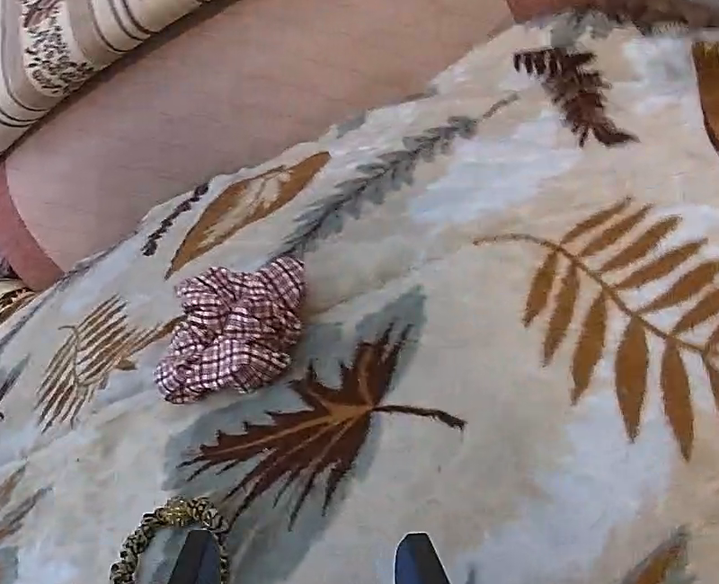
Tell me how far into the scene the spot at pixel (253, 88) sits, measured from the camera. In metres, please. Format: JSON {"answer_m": 0.559}
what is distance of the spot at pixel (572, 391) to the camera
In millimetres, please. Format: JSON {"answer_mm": 187}
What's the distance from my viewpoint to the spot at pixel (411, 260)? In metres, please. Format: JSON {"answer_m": 0.292}
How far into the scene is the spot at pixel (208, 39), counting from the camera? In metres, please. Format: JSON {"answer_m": 0.539}
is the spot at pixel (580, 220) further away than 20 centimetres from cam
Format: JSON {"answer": true}
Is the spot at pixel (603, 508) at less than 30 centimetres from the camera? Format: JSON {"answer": true}
